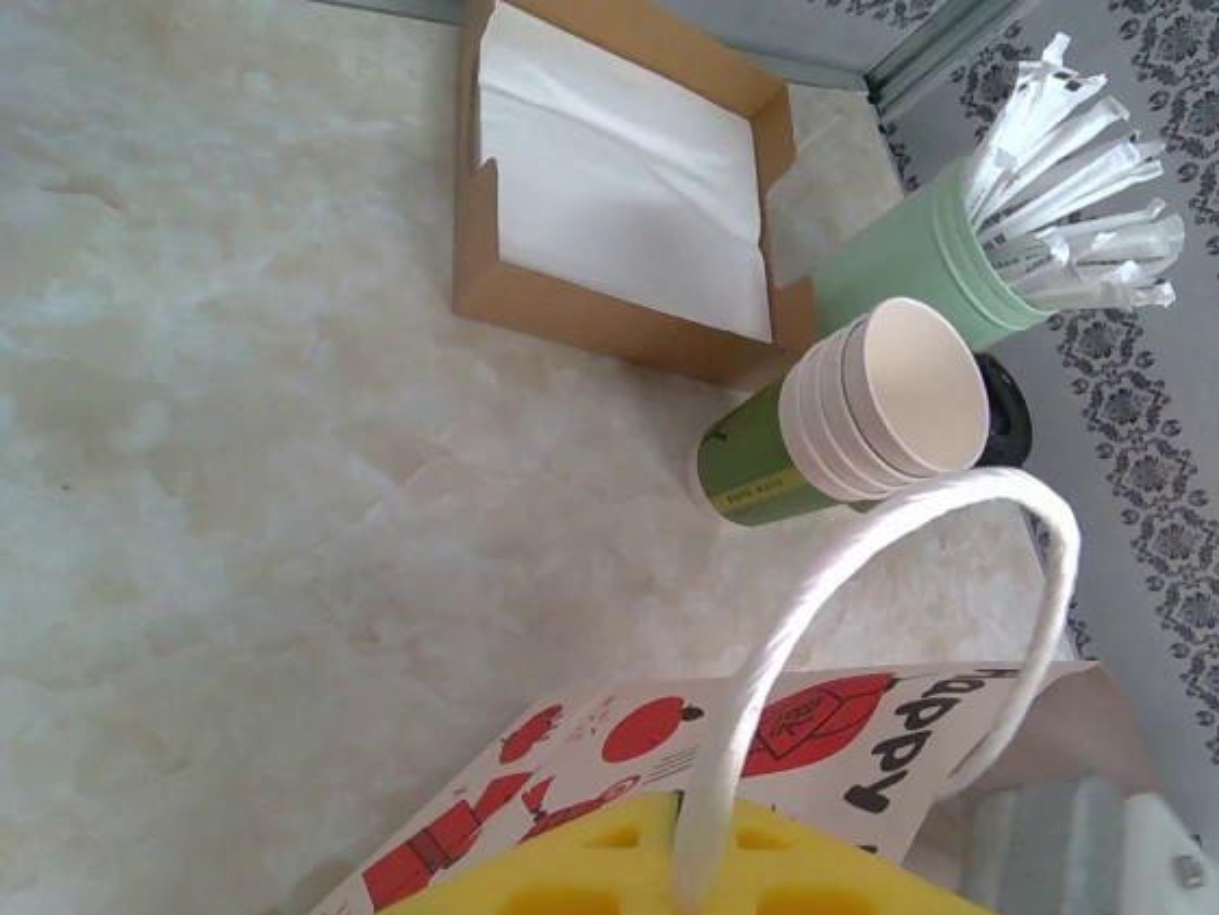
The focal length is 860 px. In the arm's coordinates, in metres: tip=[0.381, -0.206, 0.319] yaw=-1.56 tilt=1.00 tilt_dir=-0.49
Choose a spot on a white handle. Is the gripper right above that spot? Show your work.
White handle: pixel (707, 809)
Going straight down, the gripper lands at: (208, 848)
Offset right in the image ≈ -0.010 m, after correcting for the viewing angle (in raw pixels, the point is right of the landing spot)
Offset up in the image ≈ 0.002 m
Image right, in the arm's axes = (cos(yaw), sin(yaw)) = (cos(-1.56), sin(-1.56)) = (0.011, -1.000)
Image up, in the arm's axes = (-sin(yaw), cos(yaw)) = (1.000, 0.011)
Move = offset right * image right + offset up * image up = -0.010 * (0.011, -1.000) + 0.002 * (1.000, 0.011) = (0.002, 0.010) m
Target = tip + move = (0.381, -0.206) + (0.002, 0.010) = (0.383, -0.196) m
Length of the move = sqrt(0.002^2 + 0.010^2) = 0.010 m
Lined up (within 0.02 m)? 0.010 < 0.02, so yes
